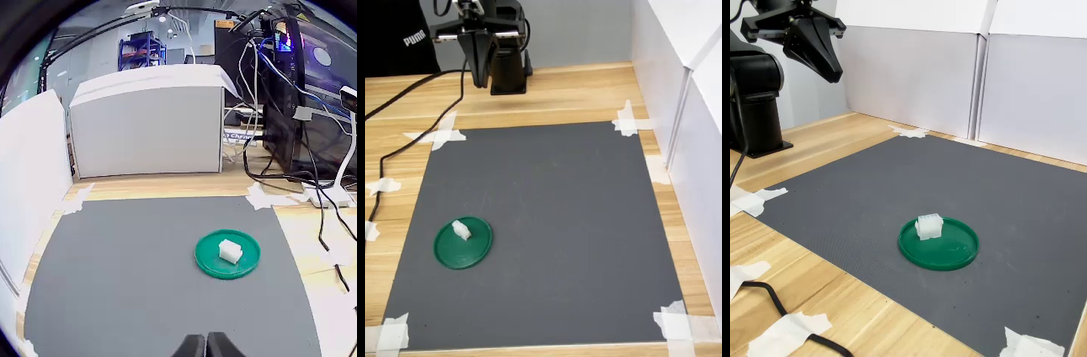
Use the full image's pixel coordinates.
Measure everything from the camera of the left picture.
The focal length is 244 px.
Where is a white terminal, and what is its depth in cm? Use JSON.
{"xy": [229, 250], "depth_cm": 30.2}
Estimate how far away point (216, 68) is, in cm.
41.0
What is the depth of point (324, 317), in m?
0.213
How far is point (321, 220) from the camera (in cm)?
37.1
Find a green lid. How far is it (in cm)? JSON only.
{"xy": [243, 264], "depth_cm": 29.5}
